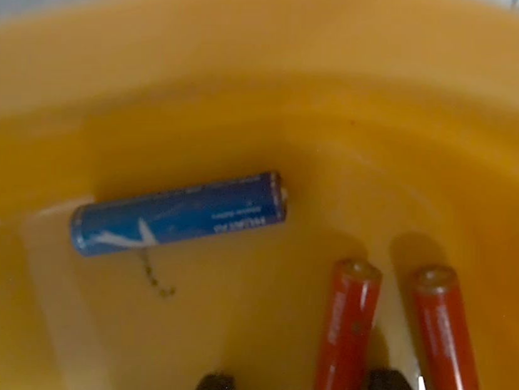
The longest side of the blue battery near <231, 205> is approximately 4.2 centimeters.
